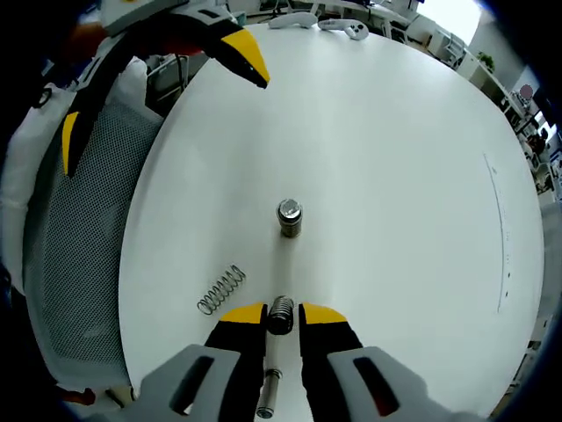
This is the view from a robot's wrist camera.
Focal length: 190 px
Where along the depth axis is point column 254, row 61, counting from the camera (centimetres)?
Answer:
Roughly 8.2 centimetres.
Where along the depth axis is point column 129, row 245, counting from the camera (centimetres)?
Answer:
Roughly 16.7 centimetres.
Where along the depth axis is point column 347, row 150, counting from the camera (centimetres)?
Answer:
Roughly 18.2 centimetres.
